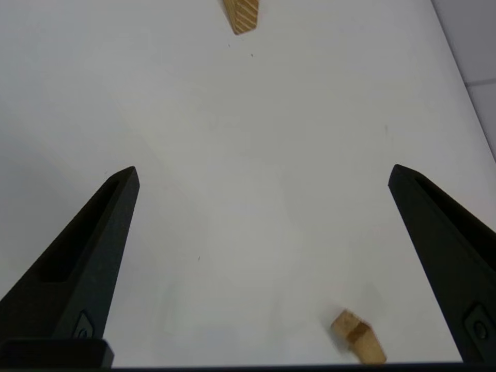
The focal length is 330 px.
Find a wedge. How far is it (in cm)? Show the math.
Location: (358, 338)
Edge pixels: (350, 350), (372, 328)
Size in the image = sqrt((372 - 350)^2 + (350 - 328)^2) = 31 px
Physical size ≈ 3.7 cm
Distance = focal length * physical size / size in the image = 330 * 3.7 / 31 = 39.4 cm
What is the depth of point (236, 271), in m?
0.358
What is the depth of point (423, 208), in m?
0.102
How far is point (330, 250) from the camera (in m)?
0.409
